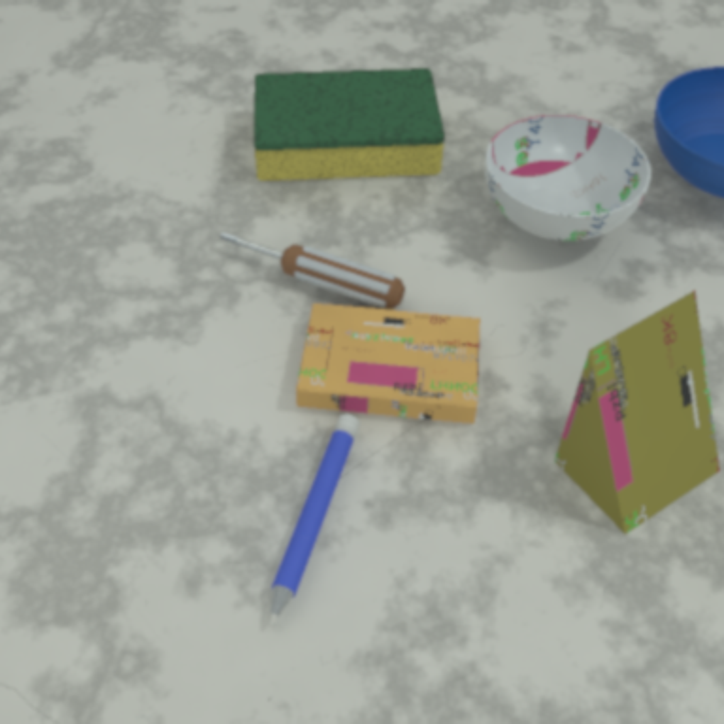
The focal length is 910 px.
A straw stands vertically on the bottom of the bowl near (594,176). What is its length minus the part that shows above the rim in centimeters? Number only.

3

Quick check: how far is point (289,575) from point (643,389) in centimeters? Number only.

15

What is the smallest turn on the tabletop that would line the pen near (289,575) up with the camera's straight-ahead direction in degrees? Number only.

16

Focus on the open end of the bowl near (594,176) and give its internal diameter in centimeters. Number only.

8

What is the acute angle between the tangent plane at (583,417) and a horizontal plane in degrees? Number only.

90

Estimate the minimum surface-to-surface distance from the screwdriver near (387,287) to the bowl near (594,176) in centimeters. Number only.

7

